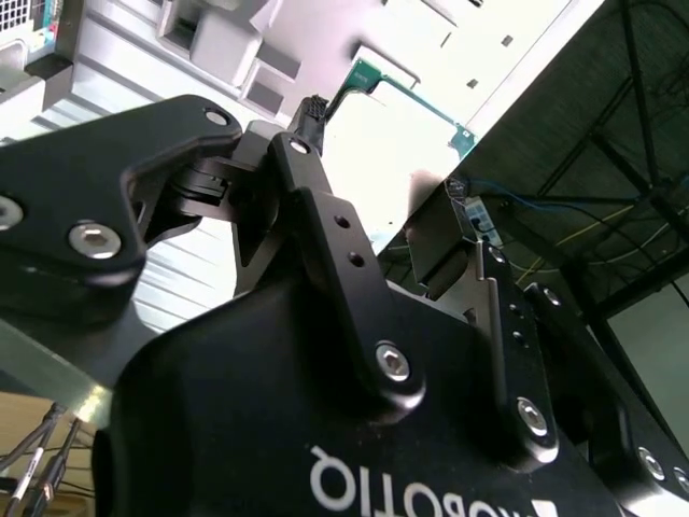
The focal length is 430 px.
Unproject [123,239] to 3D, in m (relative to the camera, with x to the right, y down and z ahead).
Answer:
(-0.034, -0.003, 0.066)

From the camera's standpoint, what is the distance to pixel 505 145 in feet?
4.120

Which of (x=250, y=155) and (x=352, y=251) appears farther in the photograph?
(x=250, y=155)

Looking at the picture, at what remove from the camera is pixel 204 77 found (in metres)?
0.360

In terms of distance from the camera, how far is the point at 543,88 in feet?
3.743

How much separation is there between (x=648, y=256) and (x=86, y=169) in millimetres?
1851

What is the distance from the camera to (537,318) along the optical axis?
0.116 meters

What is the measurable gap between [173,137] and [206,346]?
0.167 feet

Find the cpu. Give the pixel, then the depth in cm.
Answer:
[403, 135], 14.5 cm

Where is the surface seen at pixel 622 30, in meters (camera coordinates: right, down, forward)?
(0.695, -0.560, 1.043)

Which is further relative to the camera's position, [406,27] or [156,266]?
[156,266]

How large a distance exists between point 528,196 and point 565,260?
1.158ft

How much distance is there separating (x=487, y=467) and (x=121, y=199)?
7.7 cm

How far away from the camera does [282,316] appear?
0.077 meters

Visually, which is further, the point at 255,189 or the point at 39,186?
the point at 255,189

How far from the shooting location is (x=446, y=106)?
0.377 metres

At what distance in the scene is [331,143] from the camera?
14.3 cm

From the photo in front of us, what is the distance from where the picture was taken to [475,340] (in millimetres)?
97
